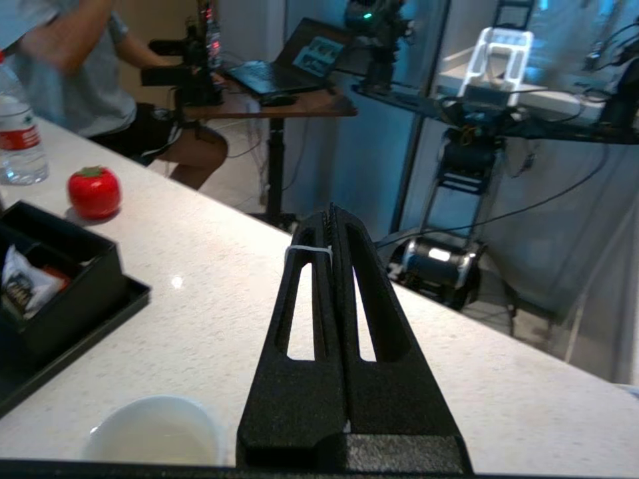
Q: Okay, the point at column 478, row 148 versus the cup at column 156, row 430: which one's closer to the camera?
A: The cup at column 156, row 430.
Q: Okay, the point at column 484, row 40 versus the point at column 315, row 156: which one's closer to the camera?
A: The point at column 484, row 40.
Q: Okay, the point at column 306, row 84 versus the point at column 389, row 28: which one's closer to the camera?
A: The point at column 389, row 28.
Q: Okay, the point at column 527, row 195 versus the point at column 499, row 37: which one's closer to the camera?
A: The point at column 499, row 37.
